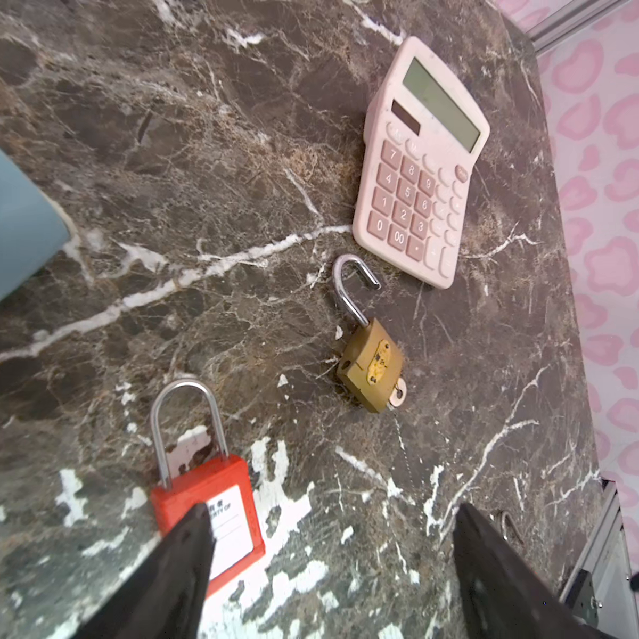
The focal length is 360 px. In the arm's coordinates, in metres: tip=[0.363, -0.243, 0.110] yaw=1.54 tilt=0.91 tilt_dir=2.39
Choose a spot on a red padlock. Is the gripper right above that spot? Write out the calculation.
Red padlock: pixel (217, 484)
Going straight down, the gripper lands at: (195, 467)
Offset right in the picture ≈ 0.007 m
Offset up in the picture ≈ -0.006 m
Picture right, in the arm's axes = (cos(yaw), sin(yaw)) = (cos(1.54), sin(1.54)) = (0.031, 1.000)
Picture up, in the arm's axes = (-sin(yaw), cos(yaw)) = (-1.000, 0.031)
Move = offset right × picture right + offset up × picture up = 0.007 × (0.031, 1.000) + (-0.006) × (-1.000, 0.031) = (0.006, 0.007) m
Target = tip + move = (0.363, -0.243) + (0.006, 0.007) = (0.369, -0.236) m
Length of the move = √(0.006² + 0.007²) = 0.009 m
Lined up (within 0.02 m)? 0.009 < 0.02, so yes
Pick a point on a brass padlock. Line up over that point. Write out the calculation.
Brass padlock: pixel (369, 365)
Going straight down, the gripper lands at: (195, 467)
Offset right in the picture ≈ 0.107 m
Offset up in the picture ≈ 0.046 m
Picture right, in the arm's axes = (cos(yaw), sin(yaw)) = (cos(1.54), sin(1.54)) = (0.031, 1.000)
Picture up, in the arm's axes = (-sin(yaw), cos(yaw)) = (-1.000, 0.031)
Move = offset right × picture right + offset up × picture up = 0.107 × (0.031, 1.000) + 0.046 × (-1.000, 0.031) = (-0.043, 0.108) m
Target = tip + move = (0.363, -0.243) + (-0.043, 0.108) = (0.320, -0.135) m
Length of the move = √((-0.043)² + 0.108²) = 0.116 m
Lined up before the move (within 0.02 m)? 0.116 ≥ 0.02, so no
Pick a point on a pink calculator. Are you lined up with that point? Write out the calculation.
Pink calculator: pixel (426, 127)
Going straight down, the gripper lands at: (195, 467)
Offset right in the picture ≈ 0.161 m
Offset up in the picture ≈ 0.222 m
Picture right, in the arm's axes = (cos(yaw), sin(yaw)) = (cos(1.54), sin(1.54)) = (0.031, 1.000)
Picture up, in the arm's axes = (-sin(yaw), cos(yaw)) = (-1.000, 0.031)
Move = offset right × picture right + offset up × picture up = 0.161 × (0.031, 1.000) + 0.222 × (-1.000, 0.031) = (-0.217, 0.168) m
Target = tip + move = (0.363, -0.243) + (-0.217, 0.168) = (0.146, -0.075) m
Length of the move = √((-0.217)² + 0.168²) = 0.274 m
Lined up (within 0.02 m)? 0.274 ≥ 0.02, so no
